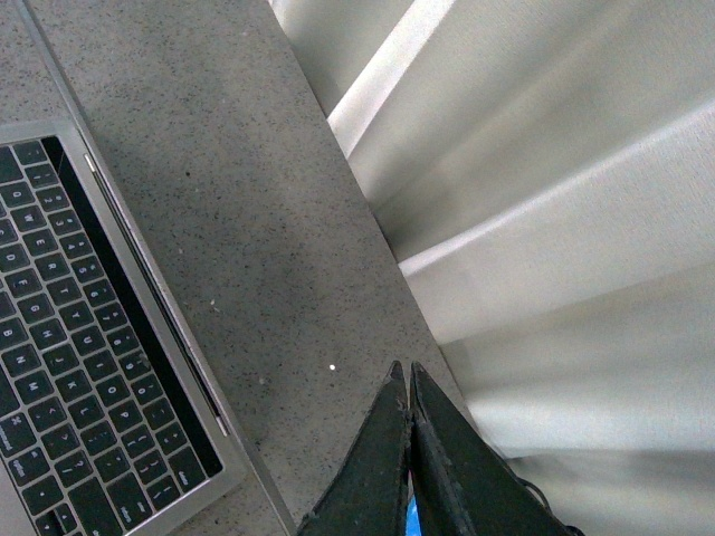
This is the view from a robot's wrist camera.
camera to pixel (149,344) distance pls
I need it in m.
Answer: 0.316 m
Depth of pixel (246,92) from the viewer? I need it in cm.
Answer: 43.3 cm
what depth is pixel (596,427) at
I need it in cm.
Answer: 32.6 cm
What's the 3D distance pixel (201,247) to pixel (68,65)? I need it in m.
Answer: 0.184 m
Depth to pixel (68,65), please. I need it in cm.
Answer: 36.0 cm
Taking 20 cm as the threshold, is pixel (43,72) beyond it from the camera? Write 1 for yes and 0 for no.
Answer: 1
